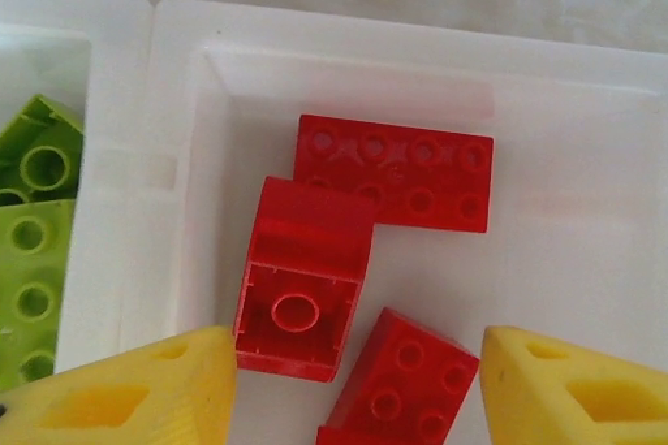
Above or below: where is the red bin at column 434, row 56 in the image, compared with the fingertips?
above
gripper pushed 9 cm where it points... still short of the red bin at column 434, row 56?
no
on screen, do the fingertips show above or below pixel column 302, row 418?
above
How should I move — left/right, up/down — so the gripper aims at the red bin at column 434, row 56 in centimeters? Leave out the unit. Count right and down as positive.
(2, -4)
